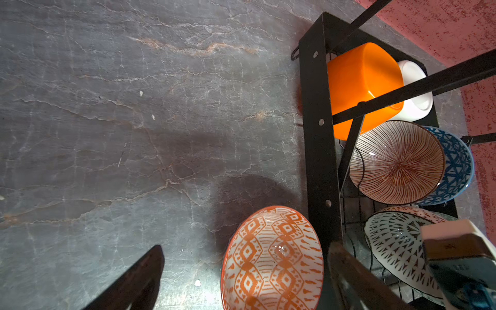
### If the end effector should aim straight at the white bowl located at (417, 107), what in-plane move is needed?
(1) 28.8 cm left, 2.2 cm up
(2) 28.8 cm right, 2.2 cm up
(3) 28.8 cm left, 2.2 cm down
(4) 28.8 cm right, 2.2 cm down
2

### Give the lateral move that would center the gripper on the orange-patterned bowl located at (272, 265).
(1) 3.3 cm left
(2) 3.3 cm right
2

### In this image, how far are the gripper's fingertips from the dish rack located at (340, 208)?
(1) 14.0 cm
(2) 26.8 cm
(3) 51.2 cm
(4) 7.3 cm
1

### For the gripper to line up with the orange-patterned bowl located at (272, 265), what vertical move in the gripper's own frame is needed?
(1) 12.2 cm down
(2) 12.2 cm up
1

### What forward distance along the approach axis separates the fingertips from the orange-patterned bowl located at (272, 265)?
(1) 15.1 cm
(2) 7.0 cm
2

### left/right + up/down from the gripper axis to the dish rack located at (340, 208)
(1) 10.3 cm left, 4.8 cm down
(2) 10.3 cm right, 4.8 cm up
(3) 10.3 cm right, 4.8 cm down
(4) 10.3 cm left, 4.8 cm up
3

